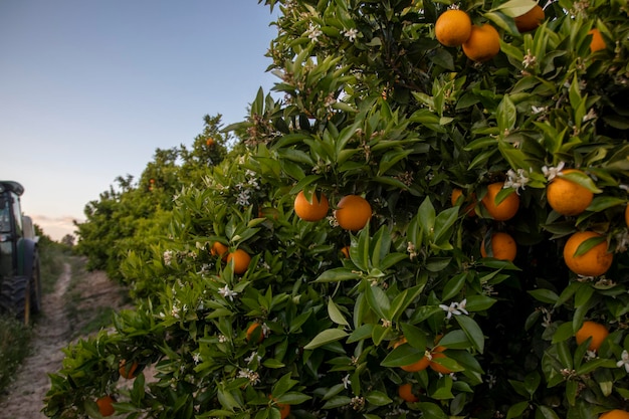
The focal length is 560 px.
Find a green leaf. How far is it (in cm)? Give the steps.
Pixel: (403, 356)
Opposite edges: (380, 363), (425, 350)
Apparent size = sqrt((425 - 380)^2 + (363 - 350)^2) = 47 px
True size: about 7.7 cm
Distance from the camera = focal length * true size / apparent size = 560 * 7.7 / 47 = 91.7 cm
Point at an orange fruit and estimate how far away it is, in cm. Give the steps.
Pixel: (589, 257)
Opposite edges: (566, 242), (608, 268)
Apparent size = sqrt((608 - 566)^2 + (268 - 242)^2) = 49 px
True size: about 8.0 cm
Distance from the camera = focal length * true size / apparent size = 560 * 8.0 / 49 = 91.4 cm
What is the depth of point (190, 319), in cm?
117.9
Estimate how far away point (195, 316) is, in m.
1.182
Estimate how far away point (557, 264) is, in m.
1.075
